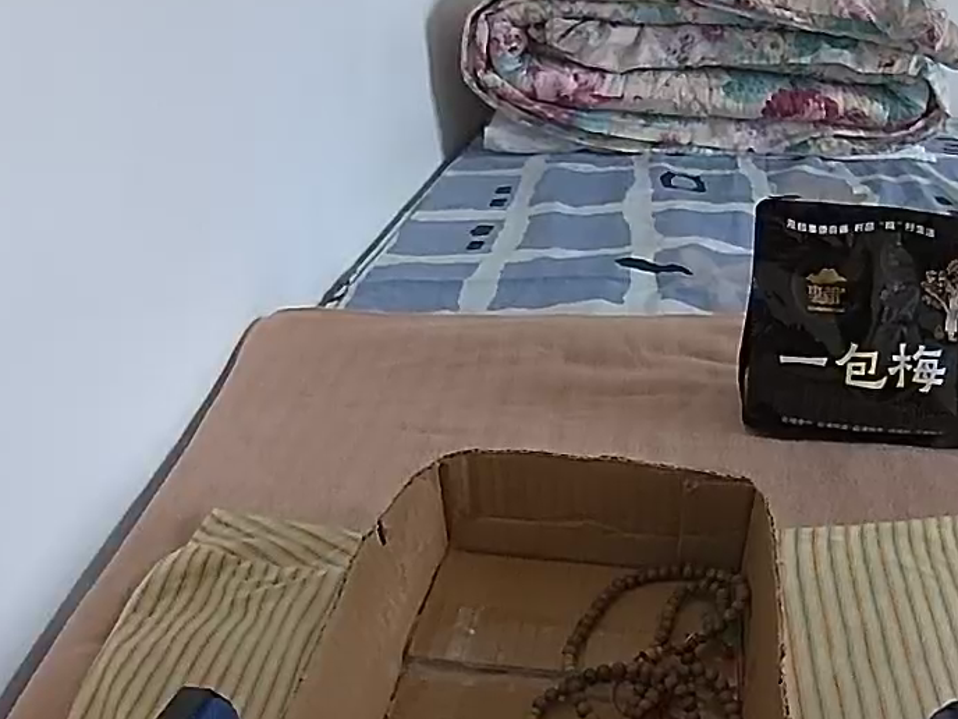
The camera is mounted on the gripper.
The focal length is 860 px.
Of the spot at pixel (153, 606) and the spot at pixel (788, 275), the spot at pixel (788, 275) is higher.
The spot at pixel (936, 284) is 0.10 meters above the bed.
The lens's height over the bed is 0.30 meters.
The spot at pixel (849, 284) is 0.09 meters above the bed.
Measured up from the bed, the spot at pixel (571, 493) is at 0.05 meters.
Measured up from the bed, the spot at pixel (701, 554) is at 0.02 meters.
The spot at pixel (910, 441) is 0.00 meters above the bed.
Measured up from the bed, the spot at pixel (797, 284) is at 0.09 meters.
